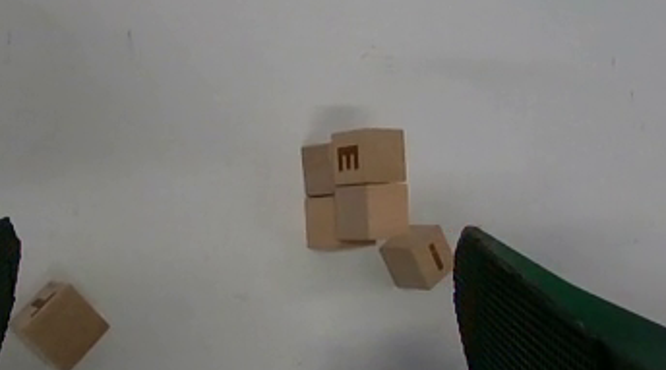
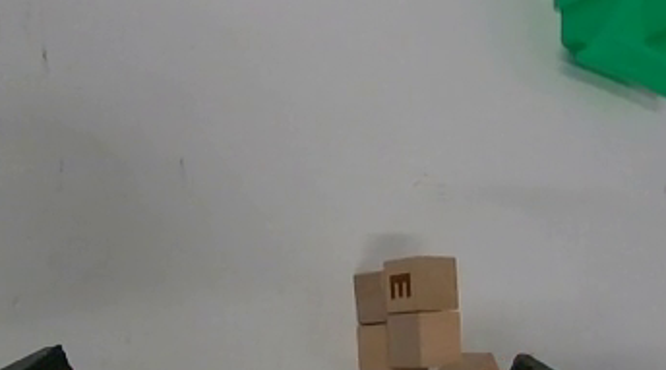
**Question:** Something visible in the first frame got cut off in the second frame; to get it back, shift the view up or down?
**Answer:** down

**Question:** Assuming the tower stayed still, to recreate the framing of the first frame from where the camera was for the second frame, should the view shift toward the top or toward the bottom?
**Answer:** toward the bottom

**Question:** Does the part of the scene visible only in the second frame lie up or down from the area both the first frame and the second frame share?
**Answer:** up

